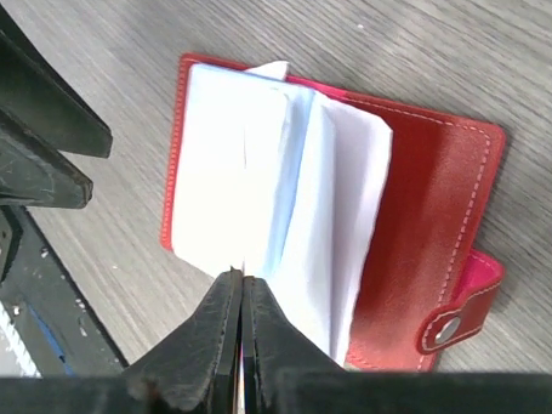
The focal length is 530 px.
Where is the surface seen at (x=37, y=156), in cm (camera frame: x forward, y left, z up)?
(17.7, 8.3, 1.8)

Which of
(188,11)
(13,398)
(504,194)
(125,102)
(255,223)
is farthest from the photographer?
(125,102)

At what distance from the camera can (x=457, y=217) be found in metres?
0.18

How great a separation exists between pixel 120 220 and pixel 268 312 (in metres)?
0.23

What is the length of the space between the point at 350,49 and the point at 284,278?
0.10 metres

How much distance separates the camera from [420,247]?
193 millimetres

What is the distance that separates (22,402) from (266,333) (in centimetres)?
6.6

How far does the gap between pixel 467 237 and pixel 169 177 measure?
15.6 cm

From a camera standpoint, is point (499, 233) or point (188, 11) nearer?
point (499, 233)

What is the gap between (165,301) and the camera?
0.30 metres

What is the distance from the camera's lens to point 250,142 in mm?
227

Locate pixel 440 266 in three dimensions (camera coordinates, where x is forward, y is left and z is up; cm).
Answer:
(19.0, -5.9, -2.1)

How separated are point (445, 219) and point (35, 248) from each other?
12.93 inches

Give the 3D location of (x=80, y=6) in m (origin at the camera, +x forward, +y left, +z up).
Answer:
(0.316, 0.119, 0.122)

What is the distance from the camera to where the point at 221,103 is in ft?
0.78

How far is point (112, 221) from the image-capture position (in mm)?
327

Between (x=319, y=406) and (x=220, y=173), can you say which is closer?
(x=319, y=406)

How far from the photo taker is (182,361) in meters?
0.08

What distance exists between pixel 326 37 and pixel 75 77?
19.1 cm

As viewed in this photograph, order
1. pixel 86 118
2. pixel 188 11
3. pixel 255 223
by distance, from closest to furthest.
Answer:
pixel 86 118
pixel 255 223
pixel 188 11

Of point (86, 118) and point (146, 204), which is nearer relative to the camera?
point (86, 118)

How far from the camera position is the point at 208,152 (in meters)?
0.24

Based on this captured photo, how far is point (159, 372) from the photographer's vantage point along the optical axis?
0.07m
